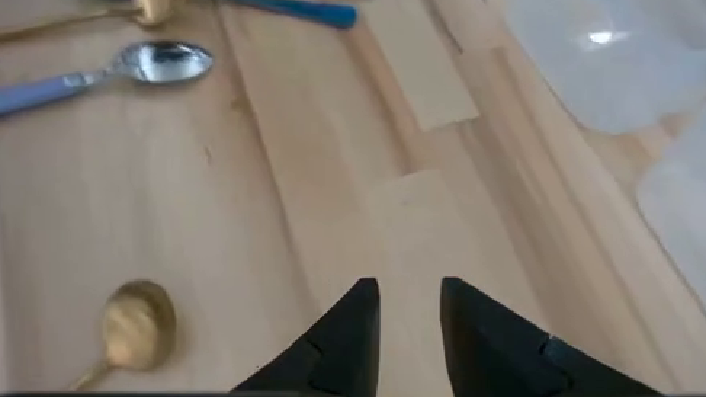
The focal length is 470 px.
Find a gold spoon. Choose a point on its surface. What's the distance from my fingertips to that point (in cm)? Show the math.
Where the fingertips would meet: at (417, 295), depth ~ 10.9 cm
Gold spoon: at (140, 322), depth ~ 20.8 cm
Ahead = object depth - fingertip depth = 20.8 - 10.9 = 9.9 cm
Right of the fingertips ~ -11.3 cm
Down from the fingertips ~ 2.9 cm
Distance = sqrt(ahead**2 + right**2 + down**2) = sqrt(9.9**2 + (-11.3)**2 + 2.9**2) = 15.3 cm
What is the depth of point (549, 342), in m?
0.07
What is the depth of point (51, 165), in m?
0.25
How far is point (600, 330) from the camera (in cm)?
24.5
